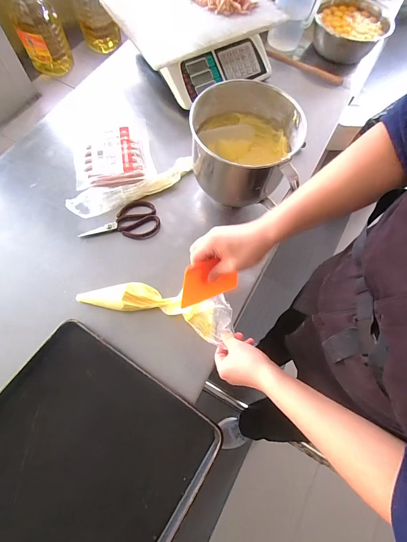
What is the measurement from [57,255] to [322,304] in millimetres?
577

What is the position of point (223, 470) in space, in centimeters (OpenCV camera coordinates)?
(8.5, 86.4, 116.2)

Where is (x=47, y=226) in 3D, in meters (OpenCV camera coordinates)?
(-0.384, -0.111, 0.660)

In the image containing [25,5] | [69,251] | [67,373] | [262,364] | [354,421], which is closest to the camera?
[354,421]

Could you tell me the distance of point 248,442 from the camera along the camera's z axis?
1213 mm

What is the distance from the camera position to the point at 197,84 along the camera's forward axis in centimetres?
82.7

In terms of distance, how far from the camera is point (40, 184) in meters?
0.707

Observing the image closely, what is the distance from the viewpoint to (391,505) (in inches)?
11.45

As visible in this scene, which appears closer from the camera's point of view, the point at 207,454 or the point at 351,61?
the point at 207,454

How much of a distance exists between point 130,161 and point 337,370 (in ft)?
2.114

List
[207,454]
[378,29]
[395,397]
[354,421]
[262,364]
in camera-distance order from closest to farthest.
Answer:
[395,397] → [354,421] → [262,364] → [207,454] → [378,29]

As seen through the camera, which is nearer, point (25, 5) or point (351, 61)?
point (351, 61)

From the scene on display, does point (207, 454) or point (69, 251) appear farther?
point (69, 251)

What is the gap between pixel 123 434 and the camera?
1.768 feet

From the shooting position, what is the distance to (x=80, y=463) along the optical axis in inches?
20.31

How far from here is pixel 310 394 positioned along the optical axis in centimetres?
40.8

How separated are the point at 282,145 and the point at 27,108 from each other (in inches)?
83.84

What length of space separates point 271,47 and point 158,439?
1324mm

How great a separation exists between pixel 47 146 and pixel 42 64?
1.941m

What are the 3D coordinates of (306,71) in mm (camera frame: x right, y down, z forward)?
(380, -737, 991)

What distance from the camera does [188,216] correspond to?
0.705 meters

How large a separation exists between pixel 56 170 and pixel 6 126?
166.3cm

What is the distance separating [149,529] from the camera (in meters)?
0.471
